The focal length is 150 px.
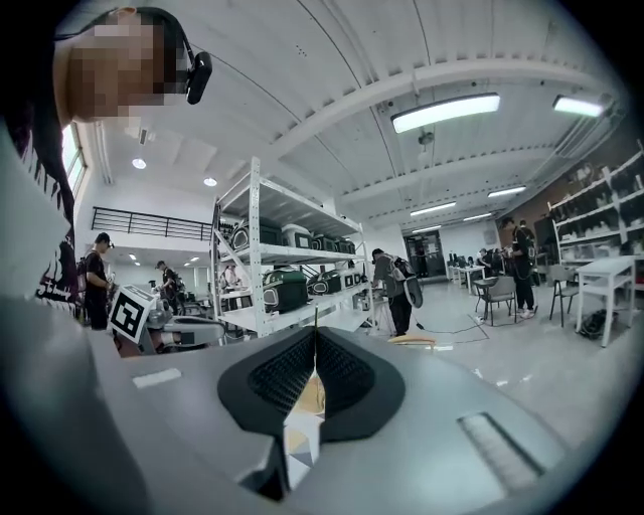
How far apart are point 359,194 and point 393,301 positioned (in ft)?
7.222

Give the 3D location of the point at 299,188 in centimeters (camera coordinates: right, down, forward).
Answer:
(-34.9, -104.9, 234.2)

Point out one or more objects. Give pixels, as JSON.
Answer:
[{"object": "spoon", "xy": [316, 321]}]

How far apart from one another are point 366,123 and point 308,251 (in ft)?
5.525

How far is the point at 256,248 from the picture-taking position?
0.732 meters

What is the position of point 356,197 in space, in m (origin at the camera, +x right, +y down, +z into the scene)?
(0.763, -1.187, 3.091)

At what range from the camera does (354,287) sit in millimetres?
1914

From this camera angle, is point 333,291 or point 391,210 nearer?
point 333,291

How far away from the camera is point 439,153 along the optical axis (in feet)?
6.045

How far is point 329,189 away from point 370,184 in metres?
0.872

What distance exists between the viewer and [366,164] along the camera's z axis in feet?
7.298

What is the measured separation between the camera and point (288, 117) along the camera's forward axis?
50.59 inches

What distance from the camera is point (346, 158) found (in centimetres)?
205.8

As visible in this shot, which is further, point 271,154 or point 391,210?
point 391,210

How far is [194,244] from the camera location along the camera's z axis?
16.885 ft

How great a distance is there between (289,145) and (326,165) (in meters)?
0.848

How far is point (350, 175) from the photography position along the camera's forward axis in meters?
2.514

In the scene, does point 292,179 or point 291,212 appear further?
point 292,179
